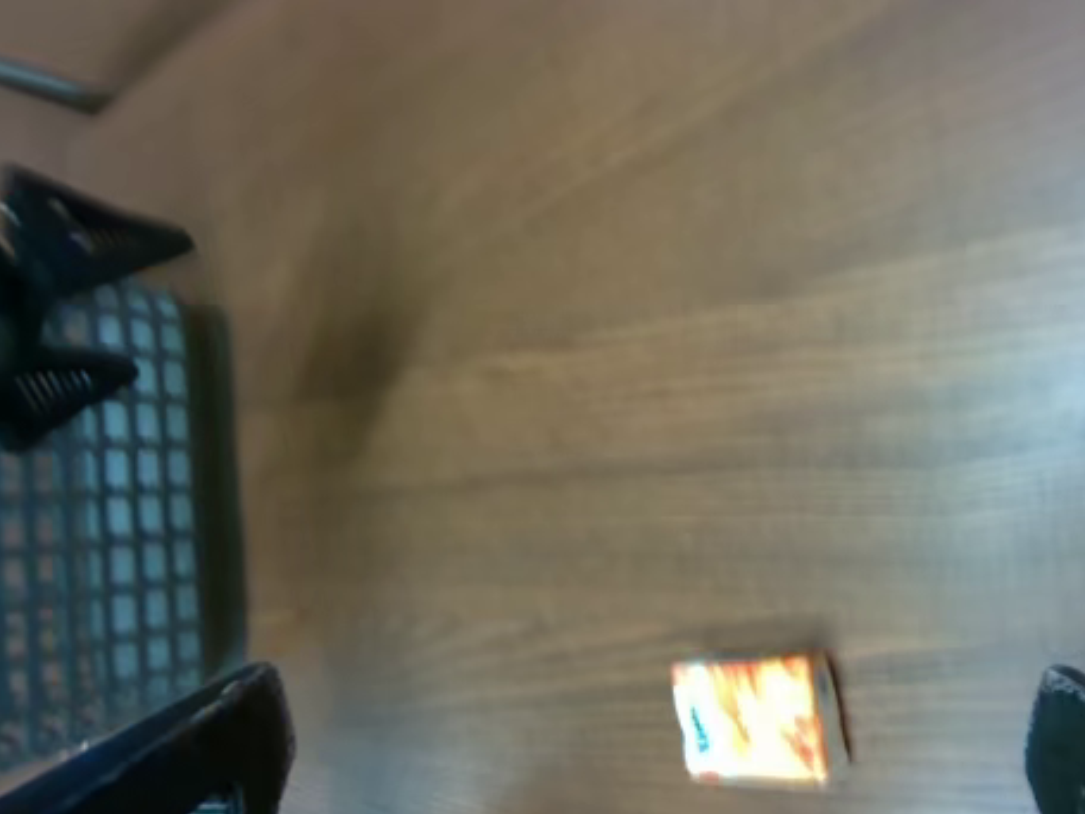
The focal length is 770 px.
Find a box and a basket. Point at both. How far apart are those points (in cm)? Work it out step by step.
Box: at (757, 717), depth ≈ 34.6 cm
Basket: at (67, 548), depth ≈ 54.6 cm
Gap across the image ≈ 46.7 cm
Depth gap = 54.6 - 34.6 = 20.0 cm
Total distance = sqrt(gap across the image^2 + depth gap^2) = sqrt(46.7^2 + 20.0^2) = 50.8 cm
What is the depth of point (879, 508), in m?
0.343
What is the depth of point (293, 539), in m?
0.619
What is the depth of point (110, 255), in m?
0.356
